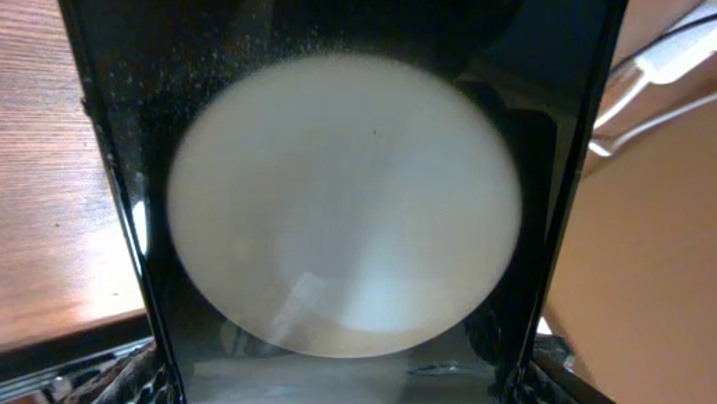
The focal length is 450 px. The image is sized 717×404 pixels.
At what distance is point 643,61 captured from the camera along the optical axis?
382 millimetres

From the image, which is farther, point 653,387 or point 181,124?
point 653,387

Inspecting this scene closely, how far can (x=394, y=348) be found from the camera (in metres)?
0.086

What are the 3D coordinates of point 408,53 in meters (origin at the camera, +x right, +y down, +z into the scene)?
(0.007, -0.021, 0.065)

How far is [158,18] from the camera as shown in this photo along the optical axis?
0.202 ft

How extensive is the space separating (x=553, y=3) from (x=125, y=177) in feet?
0.224

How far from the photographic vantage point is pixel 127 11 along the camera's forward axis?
0.061 metres

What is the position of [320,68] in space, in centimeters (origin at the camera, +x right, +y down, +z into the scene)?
(-0.5, -1.9, 6.5)

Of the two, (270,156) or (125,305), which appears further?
(125,305)

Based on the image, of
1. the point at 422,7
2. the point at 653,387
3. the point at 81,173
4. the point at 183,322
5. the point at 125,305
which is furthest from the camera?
the point at 653,387

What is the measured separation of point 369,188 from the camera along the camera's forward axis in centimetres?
7.3

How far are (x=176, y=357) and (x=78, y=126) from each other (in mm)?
125

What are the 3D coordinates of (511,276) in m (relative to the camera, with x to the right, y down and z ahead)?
(0.027, 0.013, 0.081)

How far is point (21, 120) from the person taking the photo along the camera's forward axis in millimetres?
157

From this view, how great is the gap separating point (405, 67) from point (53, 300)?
0.310 meters

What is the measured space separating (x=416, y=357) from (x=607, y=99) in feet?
1.425

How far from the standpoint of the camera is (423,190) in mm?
73

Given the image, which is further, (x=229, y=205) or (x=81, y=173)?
(x=81, y=173)

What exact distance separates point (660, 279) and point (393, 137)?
83.5cm

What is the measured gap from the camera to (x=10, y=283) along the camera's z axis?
0.245 metres

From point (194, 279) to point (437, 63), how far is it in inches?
2.13

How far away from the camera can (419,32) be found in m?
0.064

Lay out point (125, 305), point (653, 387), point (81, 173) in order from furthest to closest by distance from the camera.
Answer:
1. point (653, 387)
2. point (125, 305)
3. point (81, 173)
